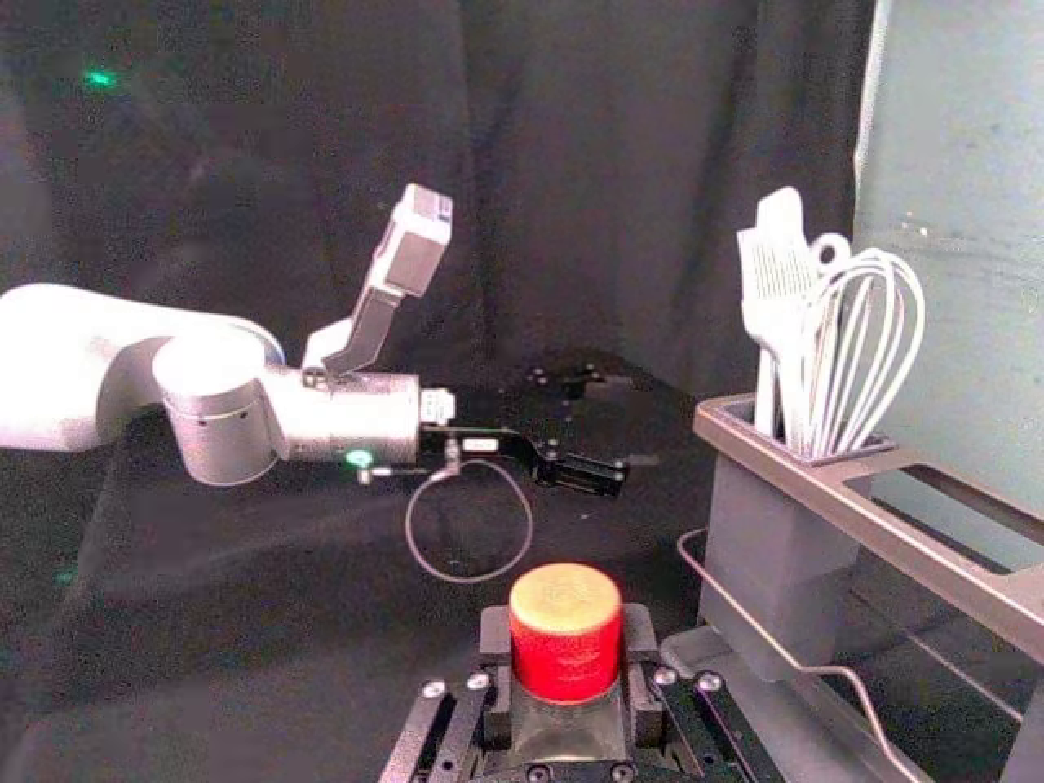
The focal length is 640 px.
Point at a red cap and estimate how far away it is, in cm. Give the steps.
Position in the image: (566, 638)
Endpoints: (566, 563), (566, 703)
Span in the image = 703 - 563 = 140 px
Actual span: about 2.9 cm
Distance = focal length * actual span / span in the image = 640 * 2.9 / 140 = 13.3 cm
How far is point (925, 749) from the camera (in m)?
0.328
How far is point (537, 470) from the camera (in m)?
0.393
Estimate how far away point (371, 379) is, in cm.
39.3
